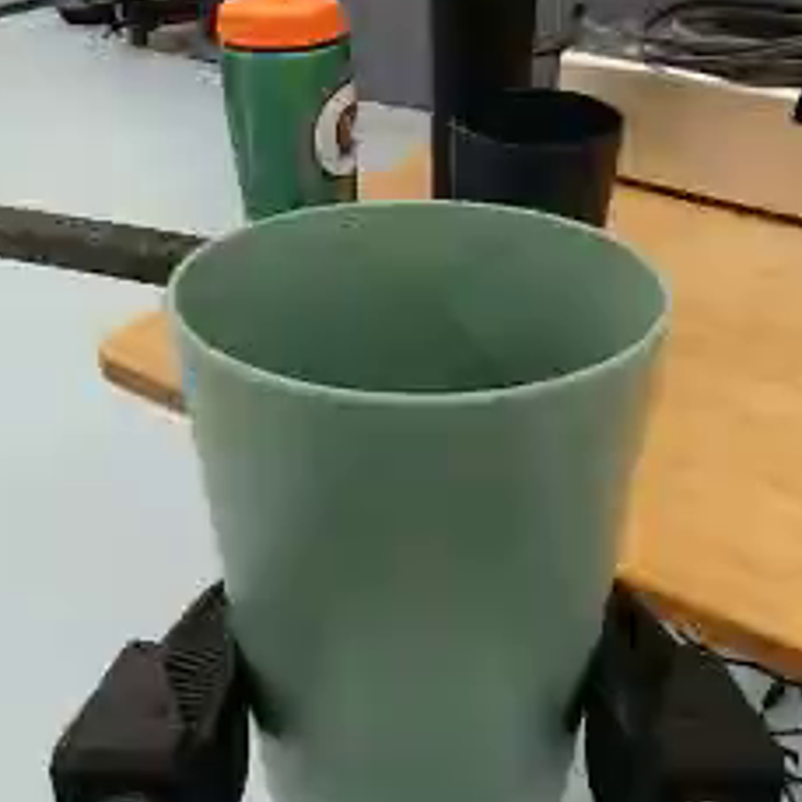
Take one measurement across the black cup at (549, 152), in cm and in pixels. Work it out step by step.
Real span ≈ 8.7 cm
Edges: (441, 131), (616, 166)
Span in pixels = √((616 - 441)² + (166 - 131)²) = 178 px
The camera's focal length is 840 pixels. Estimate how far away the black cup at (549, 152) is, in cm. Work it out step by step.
Distance from the camera = focal length × real span / span in pixels = 840 × 8.7 / 178 = 41.1 cm
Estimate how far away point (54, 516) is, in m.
1.387
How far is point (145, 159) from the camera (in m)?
2.621
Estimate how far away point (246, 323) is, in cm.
15.4
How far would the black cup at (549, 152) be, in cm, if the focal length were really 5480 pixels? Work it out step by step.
Distance from the camera = focal length × real span / span in pixels = 5480 × 8.7 / 178 = 267.8 cm
